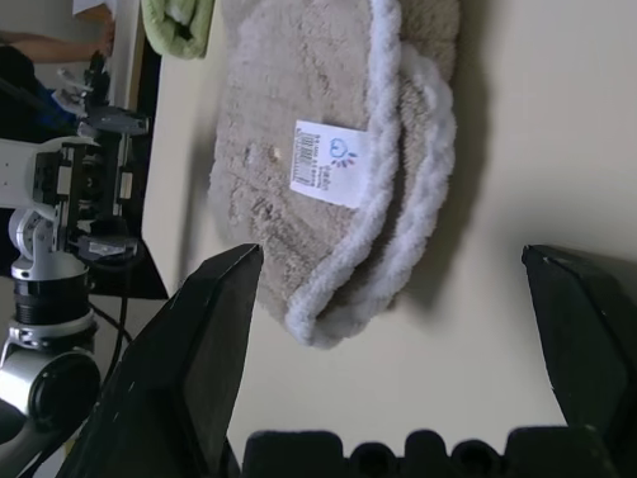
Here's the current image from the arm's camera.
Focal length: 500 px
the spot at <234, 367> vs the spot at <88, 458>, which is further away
spot at <234, 367>
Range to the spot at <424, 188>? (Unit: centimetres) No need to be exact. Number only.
15
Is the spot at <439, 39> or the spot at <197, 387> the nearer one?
spot at <197, 387>
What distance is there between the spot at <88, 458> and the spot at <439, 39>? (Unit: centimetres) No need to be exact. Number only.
15
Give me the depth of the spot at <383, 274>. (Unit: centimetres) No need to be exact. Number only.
16
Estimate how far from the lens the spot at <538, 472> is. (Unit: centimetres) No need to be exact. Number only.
6
